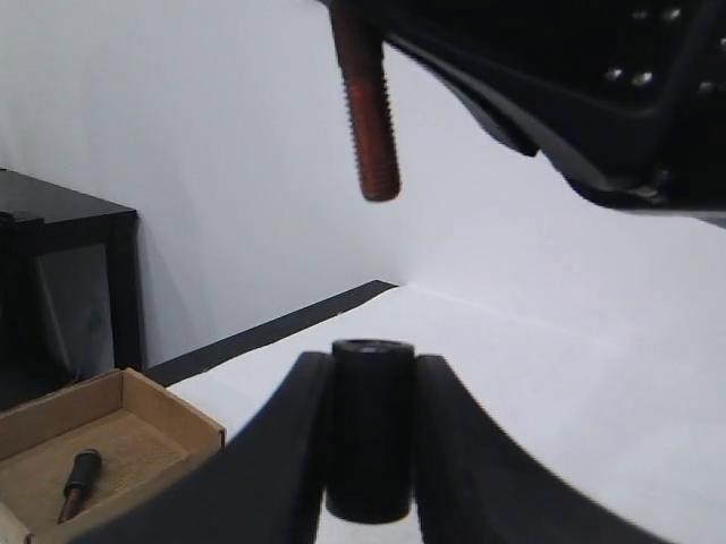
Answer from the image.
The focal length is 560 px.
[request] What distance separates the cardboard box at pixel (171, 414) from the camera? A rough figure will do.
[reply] Measured from the camera, the cardboard box at pixel (171, 414) is 20 in away.
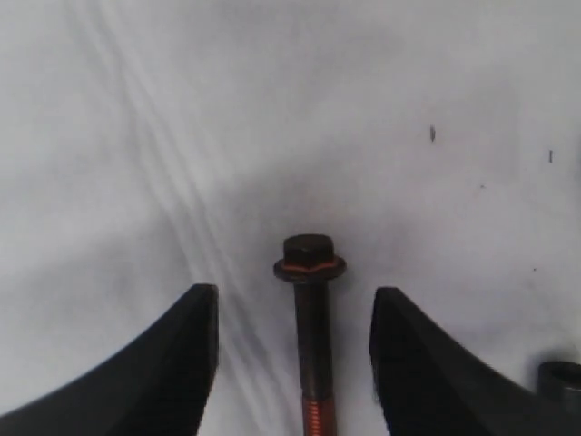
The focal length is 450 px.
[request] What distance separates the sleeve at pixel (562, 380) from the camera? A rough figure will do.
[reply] Measured from the camera, the sleeve at pixel (562, 380) is 5 in away.
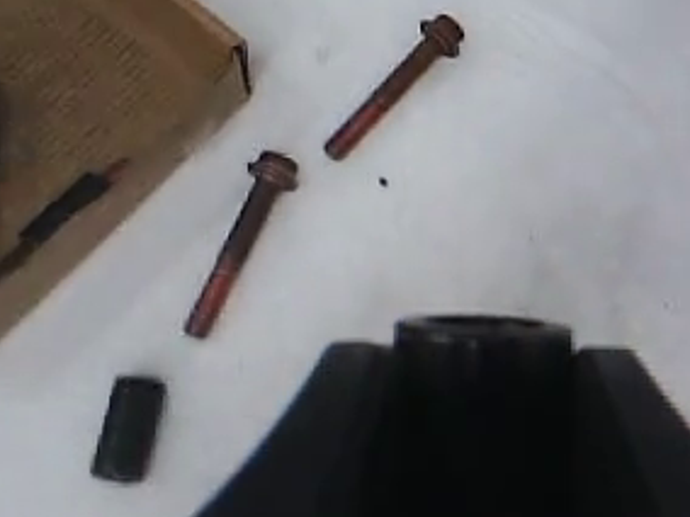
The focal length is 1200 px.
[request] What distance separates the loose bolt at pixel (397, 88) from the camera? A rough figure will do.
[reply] Measured from the camera, the loose bolt at pixel (397, 88) is 18 in away.
